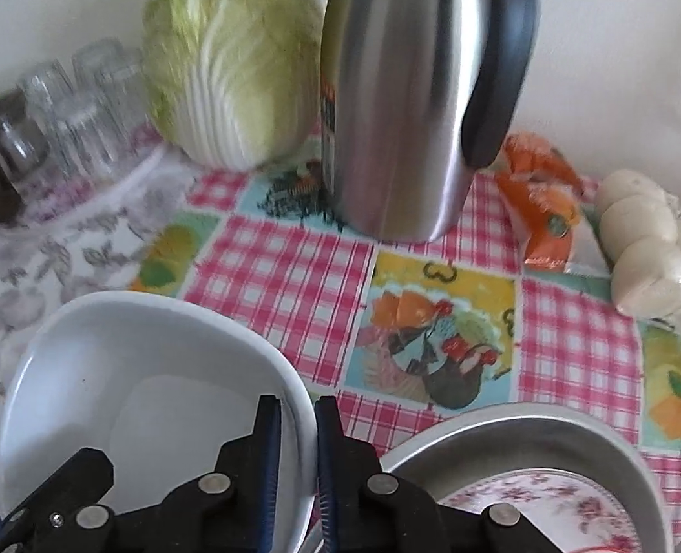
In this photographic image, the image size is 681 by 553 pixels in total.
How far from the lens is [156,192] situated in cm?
34.1

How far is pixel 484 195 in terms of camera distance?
357 mm

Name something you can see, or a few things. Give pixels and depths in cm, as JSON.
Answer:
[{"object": "tablecloth", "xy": [285, 293], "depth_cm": 28.1}]

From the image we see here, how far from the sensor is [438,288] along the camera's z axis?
29.3cm

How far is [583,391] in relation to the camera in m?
0.25

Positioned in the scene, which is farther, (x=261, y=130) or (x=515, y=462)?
(x=261, y=130)

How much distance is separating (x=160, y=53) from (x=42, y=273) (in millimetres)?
218

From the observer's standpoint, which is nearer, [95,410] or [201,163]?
[95,410]

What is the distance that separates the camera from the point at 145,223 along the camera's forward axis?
0.32 metres

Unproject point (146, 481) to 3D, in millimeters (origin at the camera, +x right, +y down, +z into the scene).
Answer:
(-84, 91, 144)

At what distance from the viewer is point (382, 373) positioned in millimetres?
251

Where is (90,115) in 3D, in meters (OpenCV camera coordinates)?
(-0.216, -0.149, 0.282)

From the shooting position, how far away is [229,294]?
0.28 m

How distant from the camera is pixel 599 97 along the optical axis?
34.2cm

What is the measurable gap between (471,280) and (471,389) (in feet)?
0.29

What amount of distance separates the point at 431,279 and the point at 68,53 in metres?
0.56

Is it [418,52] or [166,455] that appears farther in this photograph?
[418,52]

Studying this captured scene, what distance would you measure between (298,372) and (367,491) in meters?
0.18
